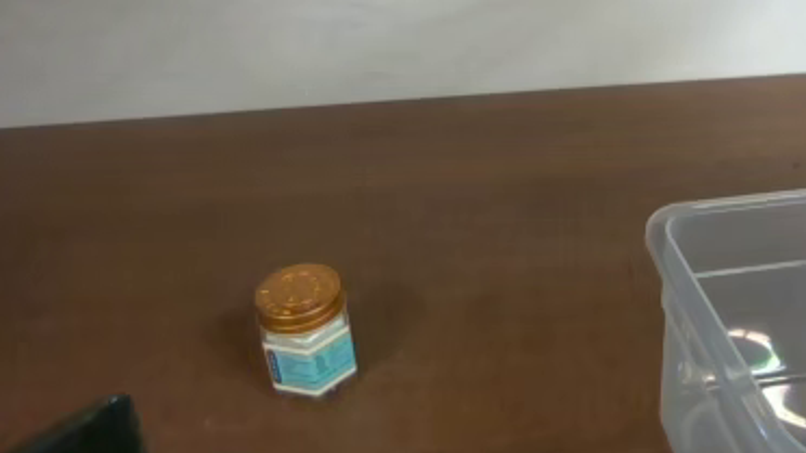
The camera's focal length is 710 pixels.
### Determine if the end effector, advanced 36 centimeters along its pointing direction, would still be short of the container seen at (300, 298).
No.

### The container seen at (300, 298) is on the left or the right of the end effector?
left

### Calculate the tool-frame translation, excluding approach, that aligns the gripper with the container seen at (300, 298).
Left 8.4 centimeters, then down 11.0 centimeters.

